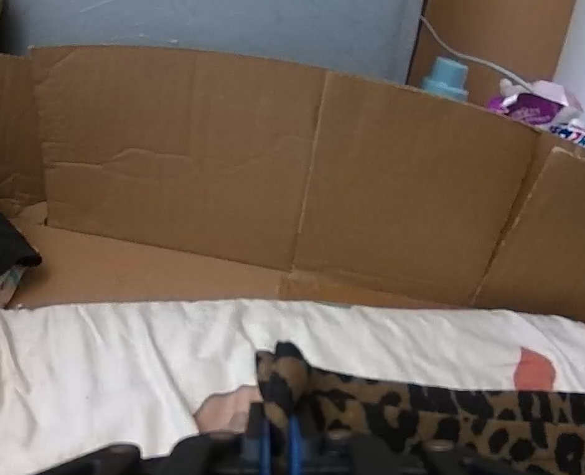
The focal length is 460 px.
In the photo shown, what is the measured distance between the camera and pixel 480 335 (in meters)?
0.435

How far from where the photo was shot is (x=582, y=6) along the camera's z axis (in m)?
0.573

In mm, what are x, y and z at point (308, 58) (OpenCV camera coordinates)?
(17, -178, 432)

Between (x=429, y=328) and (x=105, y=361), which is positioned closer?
(x=105, y=361)

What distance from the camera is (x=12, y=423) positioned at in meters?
0.264

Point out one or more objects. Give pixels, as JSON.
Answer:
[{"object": "leopard-print cloth", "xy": [559, 437]}]

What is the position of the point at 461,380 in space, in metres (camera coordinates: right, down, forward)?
(0.157, 0.127, 0.386)

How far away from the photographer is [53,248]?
0.479 metres

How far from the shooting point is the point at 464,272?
47.8 cm

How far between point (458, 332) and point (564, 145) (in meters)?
0.222

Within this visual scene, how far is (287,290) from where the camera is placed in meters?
0.483

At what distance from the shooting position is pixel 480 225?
0.448 metres

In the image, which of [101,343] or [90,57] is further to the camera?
[90,57]

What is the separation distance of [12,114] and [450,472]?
528 millimetres

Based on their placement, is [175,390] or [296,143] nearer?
[175,390]

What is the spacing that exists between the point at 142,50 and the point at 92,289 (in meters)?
0.245

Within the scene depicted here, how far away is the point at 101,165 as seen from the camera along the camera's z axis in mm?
469

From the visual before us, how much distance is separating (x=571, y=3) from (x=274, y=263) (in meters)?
0.655
